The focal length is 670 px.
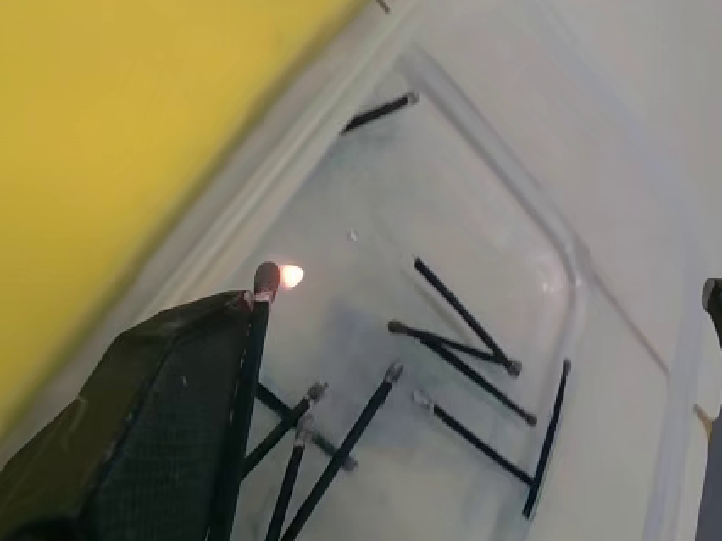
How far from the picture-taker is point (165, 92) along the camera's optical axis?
0.525 ft

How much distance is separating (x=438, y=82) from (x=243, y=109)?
89mm

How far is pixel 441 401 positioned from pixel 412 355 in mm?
17

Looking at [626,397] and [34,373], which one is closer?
[34,373]

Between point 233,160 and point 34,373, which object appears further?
point 233,160

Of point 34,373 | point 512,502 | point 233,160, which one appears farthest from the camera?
point 512,502

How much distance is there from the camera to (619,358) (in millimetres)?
265

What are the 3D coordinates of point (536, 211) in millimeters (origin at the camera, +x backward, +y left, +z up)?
(-251, -68, 23)

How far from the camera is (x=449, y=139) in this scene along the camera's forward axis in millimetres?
225

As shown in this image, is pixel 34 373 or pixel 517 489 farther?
pixel 517 489

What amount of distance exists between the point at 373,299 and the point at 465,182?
0.207 ft

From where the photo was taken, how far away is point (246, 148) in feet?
0.566

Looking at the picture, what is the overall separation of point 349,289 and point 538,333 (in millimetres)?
87

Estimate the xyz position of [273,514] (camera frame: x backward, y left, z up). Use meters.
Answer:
(-0.155, 0.019, -0.055)

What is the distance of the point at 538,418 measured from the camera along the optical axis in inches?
8.80

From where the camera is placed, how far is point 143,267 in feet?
0.492

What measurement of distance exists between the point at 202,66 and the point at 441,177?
3.38 inches

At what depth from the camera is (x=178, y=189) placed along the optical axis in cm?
15.7

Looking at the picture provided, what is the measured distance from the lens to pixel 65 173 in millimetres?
143

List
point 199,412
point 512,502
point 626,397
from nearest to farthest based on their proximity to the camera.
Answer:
point 199,412 → point 512,502 → point 626,397

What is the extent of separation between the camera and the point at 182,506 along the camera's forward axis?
78 millimetres

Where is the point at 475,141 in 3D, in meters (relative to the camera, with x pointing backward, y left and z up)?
(-0.236, -0.042, 0.046)
